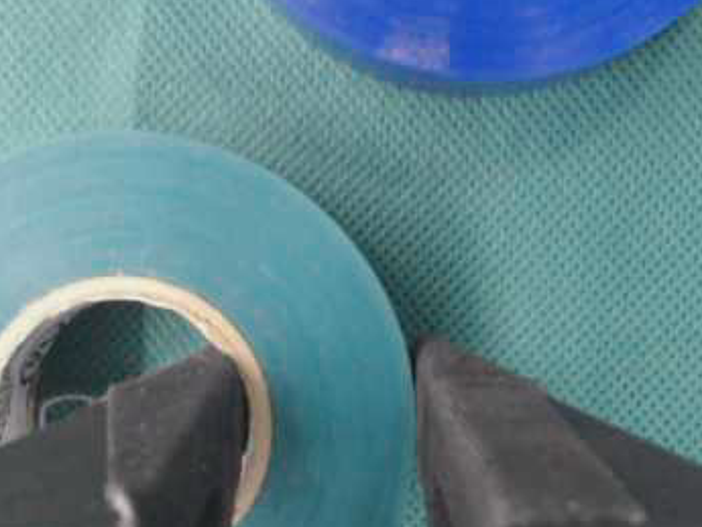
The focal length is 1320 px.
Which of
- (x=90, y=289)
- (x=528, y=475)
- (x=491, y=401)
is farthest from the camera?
(x=90, y=289)

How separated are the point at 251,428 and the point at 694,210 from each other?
66 millimetres

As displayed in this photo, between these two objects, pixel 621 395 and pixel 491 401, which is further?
pixel 621 395

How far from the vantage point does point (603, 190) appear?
0.177 metres

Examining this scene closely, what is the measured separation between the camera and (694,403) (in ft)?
0.580

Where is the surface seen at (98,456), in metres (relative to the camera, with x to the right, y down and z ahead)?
(-0.020, 0.016, 0.106)

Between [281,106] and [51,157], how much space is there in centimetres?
3.3

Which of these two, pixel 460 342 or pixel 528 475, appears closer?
pixel 528 475

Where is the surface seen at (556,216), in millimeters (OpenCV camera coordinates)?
(27, -6, 178)

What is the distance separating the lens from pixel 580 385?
17.7cm

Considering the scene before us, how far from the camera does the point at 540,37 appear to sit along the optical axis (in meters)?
0.160

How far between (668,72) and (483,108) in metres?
0.025

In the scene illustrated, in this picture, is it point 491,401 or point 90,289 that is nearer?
point 491,401

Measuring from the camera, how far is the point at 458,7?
16.1 cm

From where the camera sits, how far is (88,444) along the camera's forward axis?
0.358ft

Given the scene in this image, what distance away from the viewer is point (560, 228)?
0.582ft

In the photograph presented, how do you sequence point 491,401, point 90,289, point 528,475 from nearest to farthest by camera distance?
point 528,475 → point 491,401 → point 90,289

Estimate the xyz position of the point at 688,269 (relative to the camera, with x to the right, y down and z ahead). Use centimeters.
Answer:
(4.5, 0.1, 17.7)

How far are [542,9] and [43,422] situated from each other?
8.6 cm

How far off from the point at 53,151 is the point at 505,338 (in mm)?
64

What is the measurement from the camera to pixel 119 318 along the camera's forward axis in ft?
0.583

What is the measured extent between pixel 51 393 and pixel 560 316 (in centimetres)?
7.0

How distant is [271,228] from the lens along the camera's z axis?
0.530 feet
